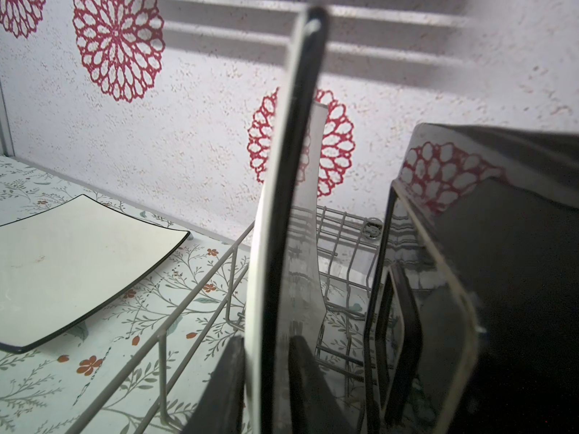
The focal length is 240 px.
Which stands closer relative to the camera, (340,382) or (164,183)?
(340,382)

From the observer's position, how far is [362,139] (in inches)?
13.91

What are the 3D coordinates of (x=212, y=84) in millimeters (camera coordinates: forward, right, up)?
(383, -127, 203)

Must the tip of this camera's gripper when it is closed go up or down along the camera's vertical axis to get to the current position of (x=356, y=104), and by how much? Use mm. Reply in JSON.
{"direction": "up", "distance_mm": 193}

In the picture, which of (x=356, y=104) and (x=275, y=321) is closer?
(x=275, y=321)

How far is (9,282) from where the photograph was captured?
23.2 centimetres

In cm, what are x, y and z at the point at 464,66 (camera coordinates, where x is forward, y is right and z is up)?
(29.9, 20.1, 16.5)

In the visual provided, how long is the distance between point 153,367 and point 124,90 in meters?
0.46

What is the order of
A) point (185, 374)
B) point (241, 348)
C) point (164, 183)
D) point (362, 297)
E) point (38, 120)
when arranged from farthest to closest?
point (38, 120)
point (164, 183)
point (362, 297)
point (185, 374)
point (241, 348)

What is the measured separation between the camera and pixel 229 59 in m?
0.36

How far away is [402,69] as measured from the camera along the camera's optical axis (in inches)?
12.38

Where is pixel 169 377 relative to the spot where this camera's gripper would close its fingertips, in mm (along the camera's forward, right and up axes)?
(106, -92, -80)

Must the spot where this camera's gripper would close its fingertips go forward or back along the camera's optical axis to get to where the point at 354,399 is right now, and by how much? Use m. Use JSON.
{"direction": "forward", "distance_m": 0.133}

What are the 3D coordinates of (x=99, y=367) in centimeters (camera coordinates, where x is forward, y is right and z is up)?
(19.4, -16.1, -11.9)

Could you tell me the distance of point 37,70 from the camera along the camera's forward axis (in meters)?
0.46

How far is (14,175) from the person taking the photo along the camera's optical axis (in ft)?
1.43

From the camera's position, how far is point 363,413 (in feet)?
0.71

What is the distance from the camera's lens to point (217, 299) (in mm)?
289

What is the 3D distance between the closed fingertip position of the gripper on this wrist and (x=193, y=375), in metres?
0.16

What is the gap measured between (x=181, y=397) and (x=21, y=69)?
2.392 feet

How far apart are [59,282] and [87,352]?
0.10 metres

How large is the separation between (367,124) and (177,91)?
318 mm

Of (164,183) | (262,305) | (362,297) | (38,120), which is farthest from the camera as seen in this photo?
(38,120)

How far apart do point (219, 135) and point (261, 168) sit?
0.09 metres

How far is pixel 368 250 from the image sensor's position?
0.39 meters

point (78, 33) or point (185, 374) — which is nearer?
point (185, 374)

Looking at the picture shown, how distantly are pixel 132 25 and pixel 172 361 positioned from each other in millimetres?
490
